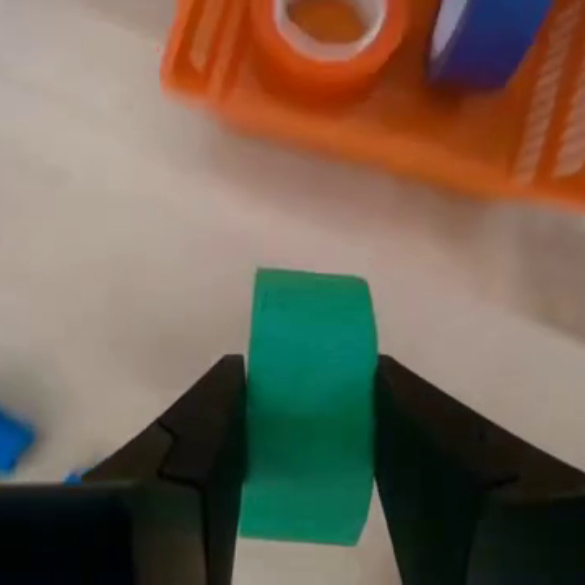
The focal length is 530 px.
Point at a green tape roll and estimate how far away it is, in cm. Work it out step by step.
Location: (312, 342)
Endpoints: (305, 540), (317, 275)
Size in pixels = √((317 − 305)² + (540 − 275)²) = 265 px
True size ≈ 5.2 cm
Depth = focal length × true size / size in pixels = 530 × 5.2 / 265 = 10.4 cm
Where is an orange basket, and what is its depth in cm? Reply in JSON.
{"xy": [525, 143], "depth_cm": 22.6}
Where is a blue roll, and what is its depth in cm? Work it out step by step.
Location: (485, 30)
Endpoints: (431, 45), (530, 45)
Size in pixels = 530 − 431 = 99 px
True size ≈ 3.7 cm
Depth = focal length × true size / size in pixels = 530 × 3.7 / 99 = 19.8 cm
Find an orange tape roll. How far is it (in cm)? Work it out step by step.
Location: (319, 70)
Endpoints: (257, 50), (395, 50)
Size in pixels = 395 − 257 = 138 px
True size ≈ 5.4 cm
Depth = focal length × true size / size in pixels = 530 × 5.4 / 138 = 20.7 cm
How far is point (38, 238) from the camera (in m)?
0.225
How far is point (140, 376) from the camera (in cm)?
22.5
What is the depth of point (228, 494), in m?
0.077
